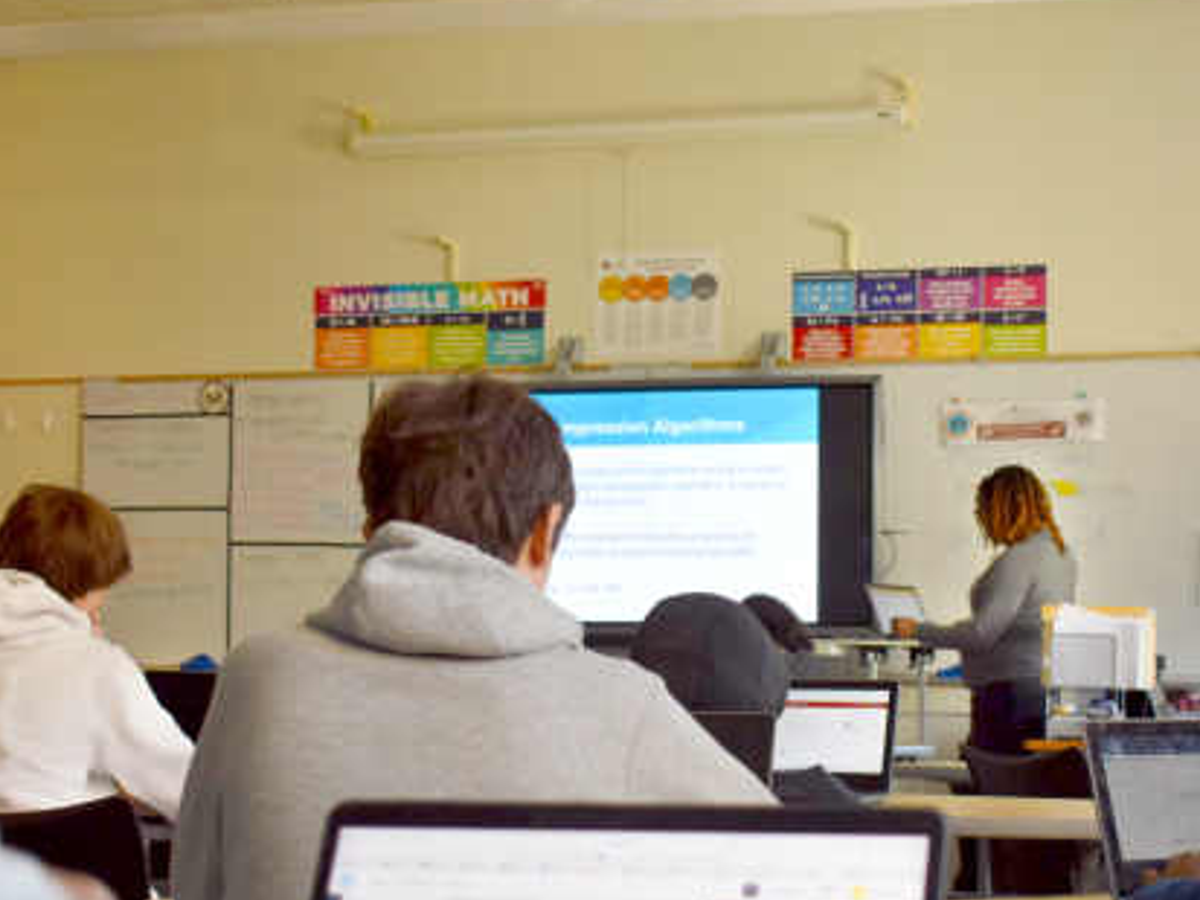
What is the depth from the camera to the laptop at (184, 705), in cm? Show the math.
Edges: (192, 670), (192, 742)
Physical size across the view ≈ 16.4 cm
Size in the image = 742 − 670 = 72 px
Focal length ≈ 1560 px
Depth = focal length × physical size / size in the image = 1560 × 16.4 / 72 = 355.3 cm
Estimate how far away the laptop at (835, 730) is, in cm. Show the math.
Edges: (775, 737), (894, 737)
Physical size across the view ≈ 28.3 cm
Size in the image = 894 − 775 = 119 px
Depth = focal length × physical size / size in the image = 1560 × 28.3 / 119 = 371.0 cm
